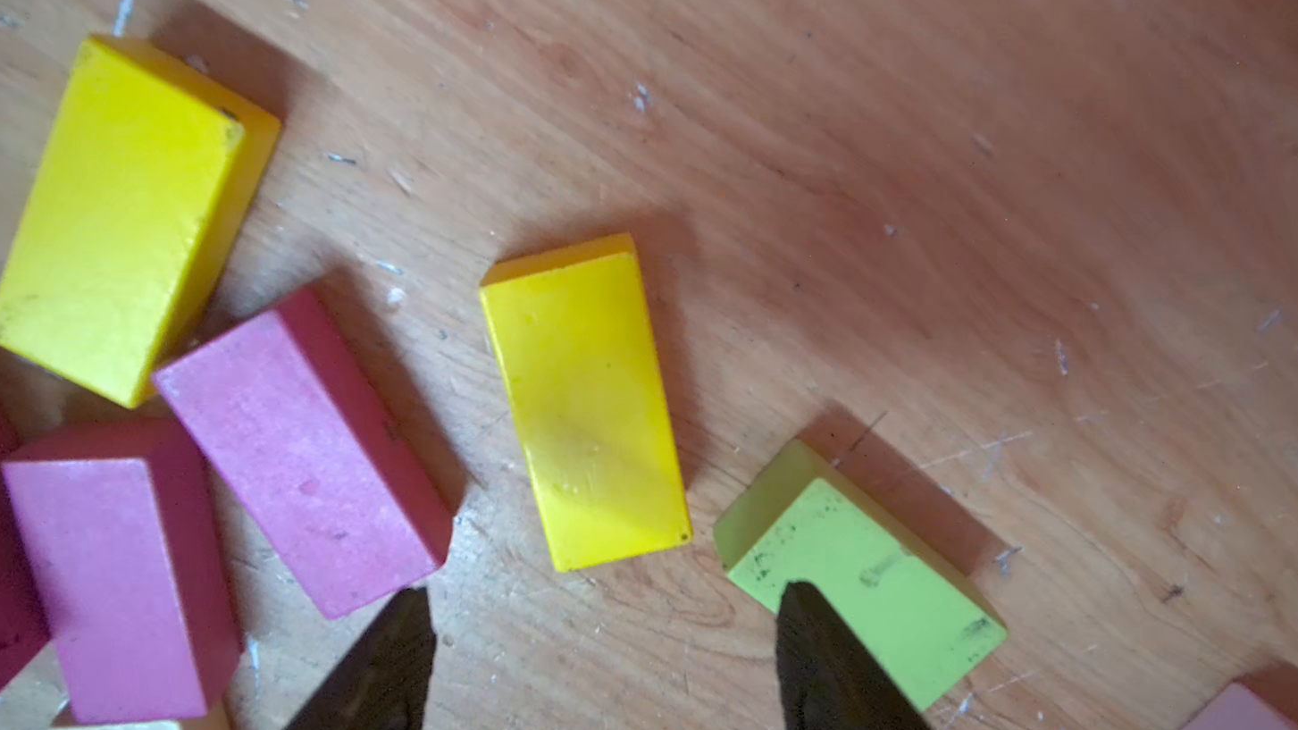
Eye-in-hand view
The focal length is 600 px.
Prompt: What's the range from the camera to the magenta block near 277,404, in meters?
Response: 0.116 m

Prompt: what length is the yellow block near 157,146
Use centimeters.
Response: 5.9 cm

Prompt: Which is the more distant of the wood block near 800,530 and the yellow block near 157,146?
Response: The wood block

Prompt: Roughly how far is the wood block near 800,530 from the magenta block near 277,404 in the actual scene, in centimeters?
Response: 10.8 cm

